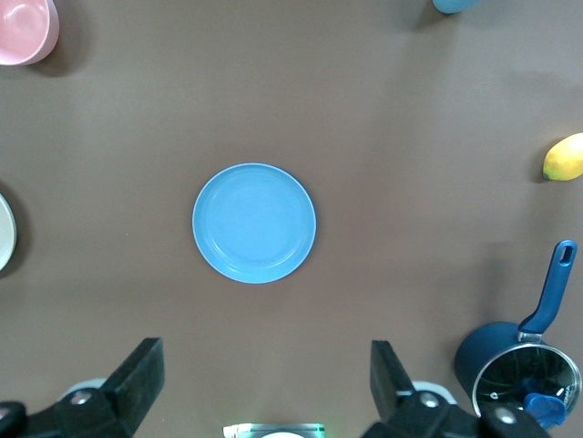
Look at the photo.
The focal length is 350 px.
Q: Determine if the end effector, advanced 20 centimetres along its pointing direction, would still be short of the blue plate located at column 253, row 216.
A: yep
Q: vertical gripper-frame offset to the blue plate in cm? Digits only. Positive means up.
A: 1.7
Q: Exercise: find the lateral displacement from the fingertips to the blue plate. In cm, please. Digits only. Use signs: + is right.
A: -5.1
